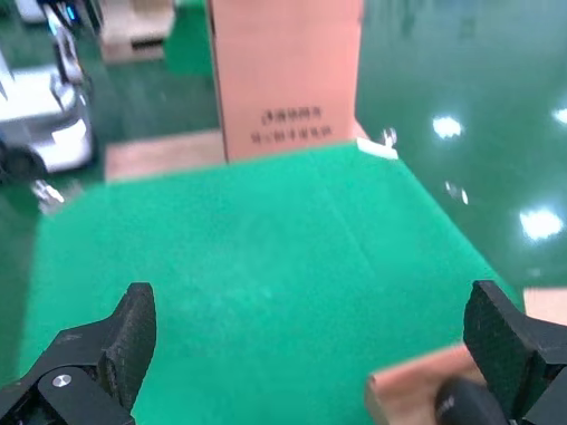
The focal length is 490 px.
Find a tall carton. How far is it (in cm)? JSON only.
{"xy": [286, 67], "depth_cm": 127.9}
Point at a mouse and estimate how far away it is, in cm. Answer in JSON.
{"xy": [465, 418], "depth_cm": 43.4}
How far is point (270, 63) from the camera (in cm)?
126.6
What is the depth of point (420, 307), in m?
0.598
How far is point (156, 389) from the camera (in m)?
0.519
